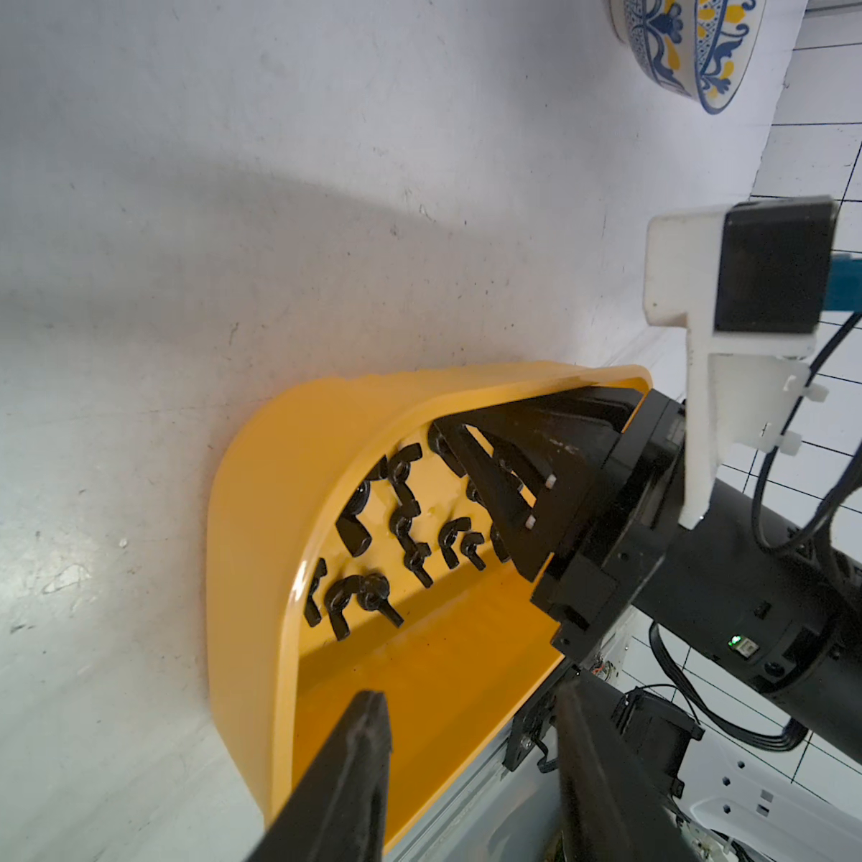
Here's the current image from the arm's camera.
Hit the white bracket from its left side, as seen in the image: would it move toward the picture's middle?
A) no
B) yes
A) no
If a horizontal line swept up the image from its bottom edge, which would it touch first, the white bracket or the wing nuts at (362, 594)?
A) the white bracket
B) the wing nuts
B) the wing nuts
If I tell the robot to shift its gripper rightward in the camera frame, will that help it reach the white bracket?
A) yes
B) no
A) yes
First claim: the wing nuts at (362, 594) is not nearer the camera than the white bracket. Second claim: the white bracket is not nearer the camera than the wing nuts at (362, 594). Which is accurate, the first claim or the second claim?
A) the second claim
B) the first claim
B) the first claim
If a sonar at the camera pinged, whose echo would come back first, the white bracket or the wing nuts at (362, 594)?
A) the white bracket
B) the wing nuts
A) the white bracket
